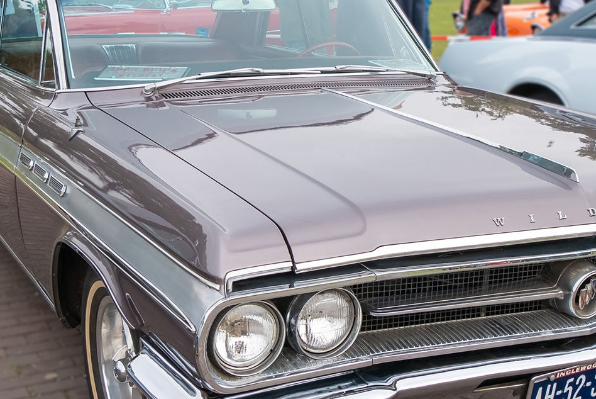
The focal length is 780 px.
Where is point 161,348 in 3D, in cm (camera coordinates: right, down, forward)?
(-36, 39, 209)

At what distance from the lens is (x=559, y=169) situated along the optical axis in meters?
2.34

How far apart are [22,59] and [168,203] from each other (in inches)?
72.1

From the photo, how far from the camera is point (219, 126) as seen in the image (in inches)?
107

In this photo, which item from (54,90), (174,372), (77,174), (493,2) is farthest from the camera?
(493,2)

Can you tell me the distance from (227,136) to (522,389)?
1218mm

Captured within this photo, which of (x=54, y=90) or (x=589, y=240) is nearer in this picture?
(x=589, y=240)

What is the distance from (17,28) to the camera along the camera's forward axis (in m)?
3.78

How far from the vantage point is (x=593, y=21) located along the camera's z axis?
574 cm

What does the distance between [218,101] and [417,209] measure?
4.00 feet

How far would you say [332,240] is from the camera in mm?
1932

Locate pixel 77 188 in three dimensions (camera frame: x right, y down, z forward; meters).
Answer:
(-0.71, -0.04, 2.60)

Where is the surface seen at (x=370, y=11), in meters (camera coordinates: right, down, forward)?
(0.35, -0.92, 3.79)

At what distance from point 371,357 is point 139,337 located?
2.13 feet

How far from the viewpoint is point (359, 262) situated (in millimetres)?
1990

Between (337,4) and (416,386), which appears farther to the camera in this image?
(337,4)

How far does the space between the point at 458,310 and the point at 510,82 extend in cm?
395

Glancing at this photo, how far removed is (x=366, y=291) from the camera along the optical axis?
2099mm

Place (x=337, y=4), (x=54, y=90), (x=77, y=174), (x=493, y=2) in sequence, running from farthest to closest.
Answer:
1. (x=493, y=2)
2. (x=337, y=4)
3. (x=54, y=90)
4. (x=77, y=174)

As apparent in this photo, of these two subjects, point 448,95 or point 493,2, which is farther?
point 493,2

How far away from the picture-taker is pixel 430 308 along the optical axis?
214cm

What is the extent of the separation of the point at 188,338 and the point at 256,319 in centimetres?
17

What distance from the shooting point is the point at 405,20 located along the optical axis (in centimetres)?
390
